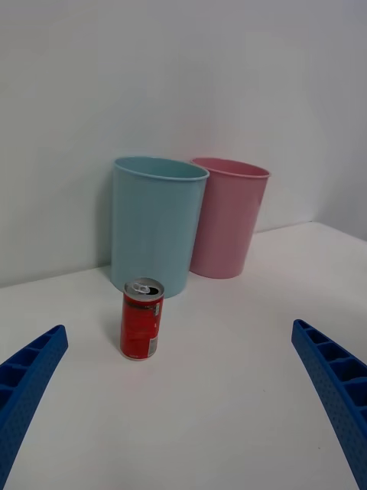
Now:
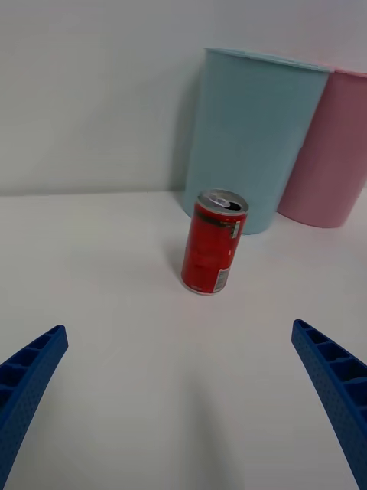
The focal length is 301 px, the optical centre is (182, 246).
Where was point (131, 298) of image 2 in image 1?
[82, 378]
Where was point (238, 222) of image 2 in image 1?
[157, 303]
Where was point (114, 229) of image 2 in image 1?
[54, 315]
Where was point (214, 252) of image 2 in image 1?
[143, 328]
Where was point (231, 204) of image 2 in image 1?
[150, 289]
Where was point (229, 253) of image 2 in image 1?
[155, 325]
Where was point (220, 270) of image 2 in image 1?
[150, 339]
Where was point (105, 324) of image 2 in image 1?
[65, 406]
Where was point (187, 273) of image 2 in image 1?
[125, 346]
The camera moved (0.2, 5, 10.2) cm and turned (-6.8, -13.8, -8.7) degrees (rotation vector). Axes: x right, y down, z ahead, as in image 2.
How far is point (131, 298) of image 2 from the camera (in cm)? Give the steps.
In image 1: (82, 378)
Lens distortion: small
Without the rotation = (82, 378) rotated by (6.8, 13.8, 8.7) degrees = (146, 322)
Shift in y = 322 - 298 = 24 px
Pixels from centre = 322 - 246 = 76 px
Depth = (focal length * move down - pixels from centre * move ahead) / shift = (301 * 5 - 76 * 10.2) / 24 = (1505 - 775.2) / 24 = 729.8 / 24 = 30.4 cm
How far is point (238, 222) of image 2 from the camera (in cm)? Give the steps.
In image 1: (157, 303)
Lens distortion: small
Without the rotation = (157, 303) rotated by (6.8, 13.8, 8.7) degrees = (224, 268)
Shift in y = 268 - 222 = 46 px
Pixels from centre = 268 - 246 = 22 px
Depth = (focal length * move down - pixels from centre * move ahead) / shift = (301 * 5 - 22 * 10.2) / 46 = (1505 - 224.4) / 46 = 1280.6 / 46 = 27.8 cm
